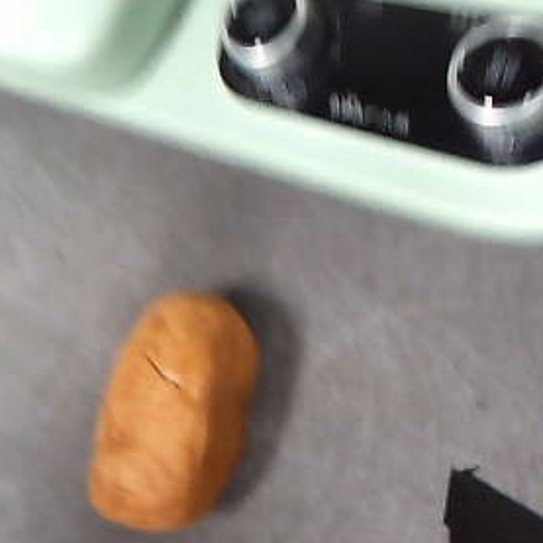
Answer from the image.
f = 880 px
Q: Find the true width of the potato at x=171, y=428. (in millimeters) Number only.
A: 55
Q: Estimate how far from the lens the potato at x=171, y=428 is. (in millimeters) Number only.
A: 316
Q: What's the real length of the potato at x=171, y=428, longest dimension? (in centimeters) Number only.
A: 8.8
